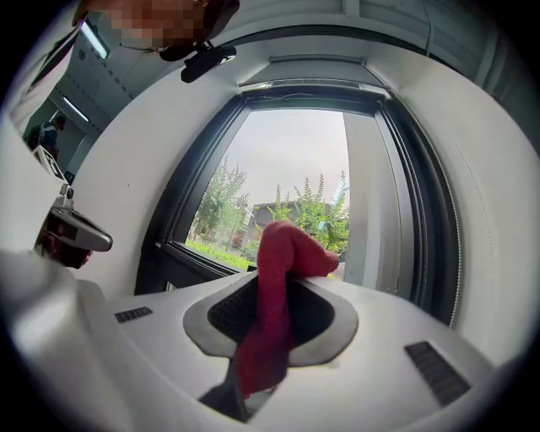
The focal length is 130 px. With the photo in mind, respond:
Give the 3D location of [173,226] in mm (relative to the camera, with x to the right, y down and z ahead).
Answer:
(-302, 42, 326)

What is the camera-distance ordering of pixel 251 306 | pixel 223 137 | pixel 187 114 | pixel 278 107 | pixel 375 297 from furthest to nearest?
pixel 278 107, pixel 223 137, pixel 187 114, pixel 251 306, pixel 375 297

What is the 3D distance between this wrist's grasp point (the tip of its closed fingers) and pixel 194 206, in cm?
40.2

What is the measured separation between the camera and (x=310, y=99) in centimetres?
45.1

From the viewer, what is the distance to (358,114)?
1.517 feet

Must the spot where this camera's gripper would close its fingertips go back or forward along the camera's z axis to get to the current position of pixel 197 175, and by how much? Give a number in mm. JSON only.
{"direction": "forward", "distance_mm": 279}

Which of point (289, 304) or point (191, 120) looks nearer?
point (289, 304)

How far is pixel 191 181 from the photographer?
370mm

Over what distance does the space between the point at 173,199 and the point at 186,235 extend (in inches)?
5.02

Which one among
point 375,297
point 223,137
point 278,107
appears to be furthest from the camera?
point 278,107

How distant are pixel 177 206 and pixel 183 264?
0.178 m

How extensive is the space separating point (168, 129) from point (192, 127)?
0.332 feet

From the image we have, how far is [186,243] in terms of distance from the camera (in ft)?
1.239

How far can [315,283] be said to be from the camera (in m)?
0.074

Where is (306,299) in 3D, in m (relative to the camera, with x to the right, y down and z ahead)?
(0.021, 0.056, 0.070)

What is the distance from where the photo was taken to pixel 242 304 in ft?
0.237

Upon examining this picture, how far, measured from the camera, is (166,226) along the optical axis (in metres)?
0.308

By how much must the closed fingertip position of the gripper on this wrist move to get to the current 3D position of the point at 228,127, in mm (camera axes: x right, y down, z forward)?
(-188, -420, 368)

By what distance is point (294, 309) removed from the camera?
8.1 cm

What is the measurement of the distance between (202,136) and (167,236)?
375mm

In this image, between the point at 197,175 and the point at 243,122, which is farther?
the point at 243,122

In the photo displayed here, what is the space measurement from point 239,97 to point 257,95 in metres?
0.101

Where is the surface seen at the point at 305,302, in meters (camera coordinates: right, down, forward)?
(0.021, 0.058, 0.071)

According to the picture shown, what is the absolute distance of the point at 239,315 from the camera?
2.72 inches

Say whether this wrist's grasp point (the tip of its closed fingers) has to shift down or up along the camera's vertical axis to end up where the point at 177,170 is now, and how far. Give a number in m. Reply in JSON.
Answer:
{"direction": "up", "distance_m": 0.189}

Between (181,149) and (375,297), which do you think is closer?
(375,297)

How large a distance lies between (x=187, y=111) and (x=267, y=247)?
0.517 meters
